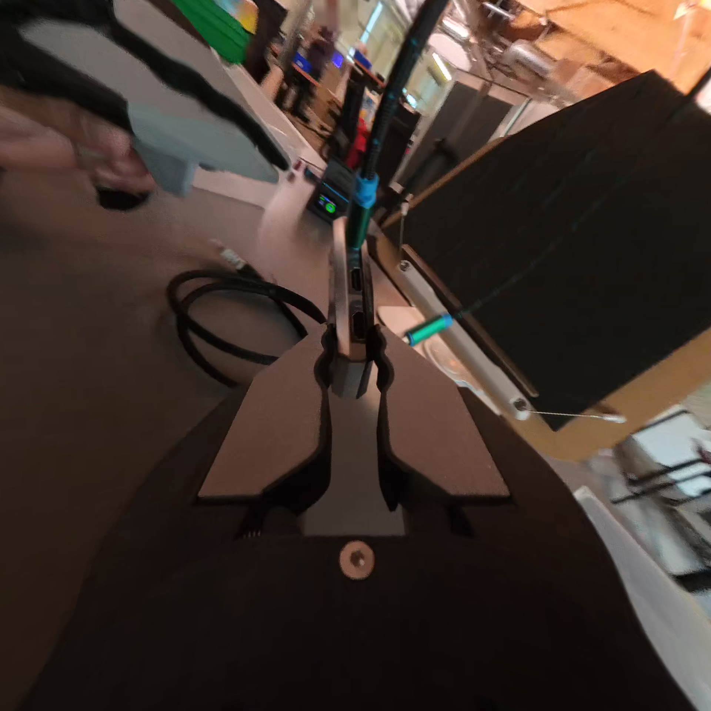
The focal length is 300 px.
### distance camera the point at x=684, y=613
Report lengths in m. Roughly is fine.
0.21

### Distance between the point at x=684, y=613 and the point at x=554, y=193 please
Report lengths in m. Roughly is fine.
0.38

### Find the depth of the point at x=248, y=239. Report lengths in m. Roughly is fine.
0.36

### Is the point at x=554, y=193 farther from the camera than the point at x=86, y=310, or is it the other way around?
point at x=554, y=193

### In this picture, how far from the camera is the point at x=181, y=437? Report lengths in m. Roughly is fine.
0.18

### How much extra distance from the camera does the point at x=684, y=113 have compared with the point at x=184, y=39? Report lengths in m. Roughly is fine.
0.23

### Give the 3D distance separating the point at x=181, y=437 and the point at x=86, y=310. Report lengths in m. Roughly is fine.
0.10

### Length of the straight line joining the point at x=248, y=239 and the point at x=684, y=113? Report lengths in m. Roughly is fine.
0.57

